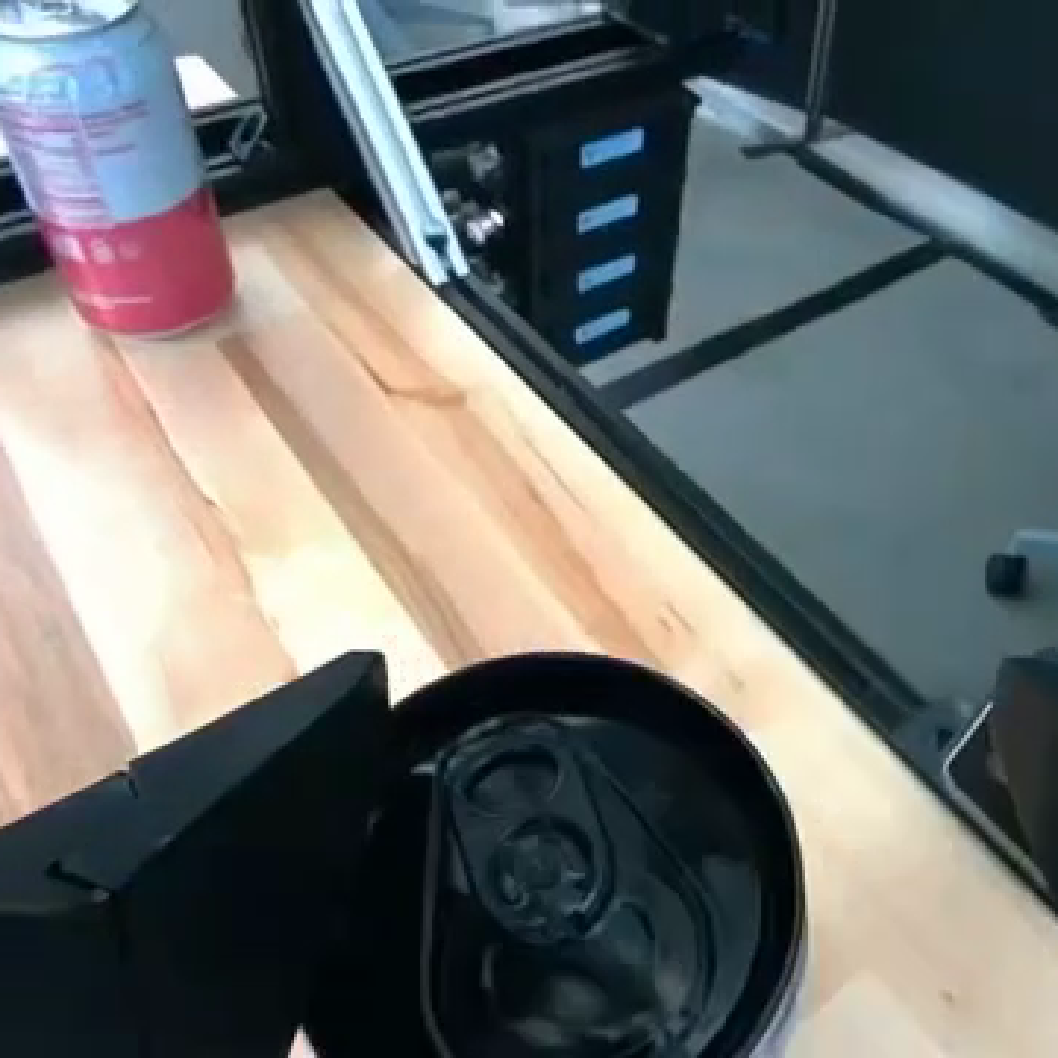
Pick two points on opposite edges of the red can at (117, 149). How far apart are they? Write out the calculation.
True size ≈ 6.4 cm
Endpoints: (23, 187), (189, 120)
Apparent size = sqrt((189 - 23)^2 + (187 - 120)^2) = 179 px
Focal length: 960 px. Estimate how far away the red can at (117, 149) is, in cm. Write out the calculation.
Distance = focal length * true size / apparent size = 960 * 6.4 / 179 = 34.3 cm
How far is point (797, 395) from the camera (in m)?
1.621
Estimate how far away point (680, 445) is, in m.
1.531
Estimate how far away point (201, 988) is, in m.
0.069
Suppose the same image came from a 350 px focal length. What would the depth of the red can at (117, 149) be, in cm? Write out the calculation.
Distance = focal length * true size / apparent size = 350 * 6.4 / 179 = 12.5 cm
